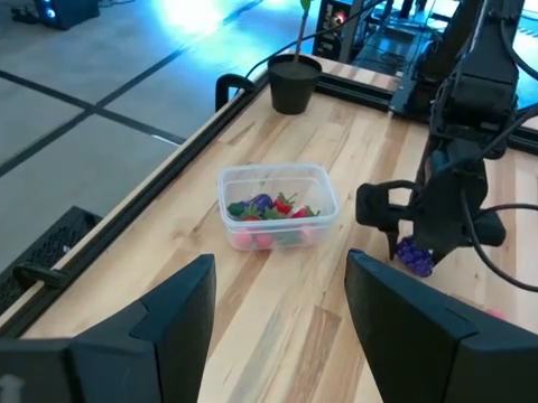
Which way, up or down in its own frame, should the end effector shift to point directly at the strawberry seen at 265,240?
down
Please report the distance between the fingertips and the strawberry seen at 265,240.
43.9 centimetres
